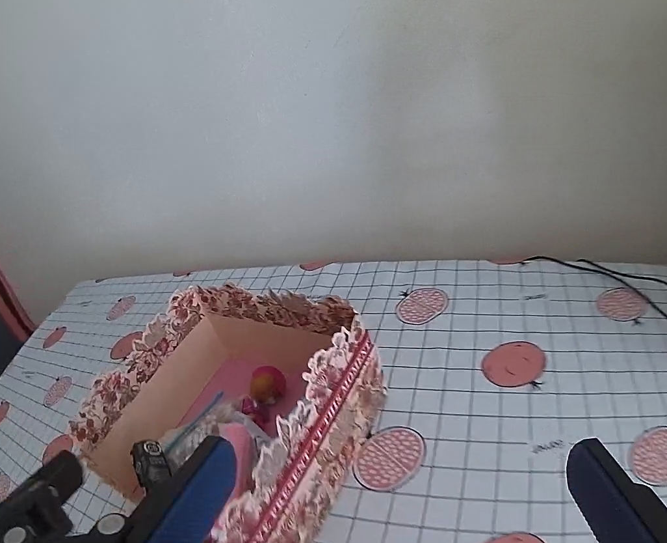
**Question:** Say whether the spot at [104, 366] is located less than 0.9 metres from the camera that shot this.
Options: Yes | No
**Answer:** Yes

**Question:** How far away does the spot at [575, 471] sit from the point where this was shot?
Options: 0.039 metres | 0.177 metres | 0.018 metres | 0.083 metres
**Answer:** 0.083 metres

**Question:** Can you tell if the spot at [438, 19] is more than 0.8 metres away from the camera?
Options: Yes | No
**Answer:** No

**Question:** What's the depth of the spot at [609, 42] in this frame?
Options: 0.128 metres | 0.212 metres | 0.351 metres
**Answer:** 0.351 metres

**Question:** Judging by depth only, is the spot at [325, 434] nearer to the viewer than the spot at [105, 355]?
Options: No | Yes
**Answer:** Yes

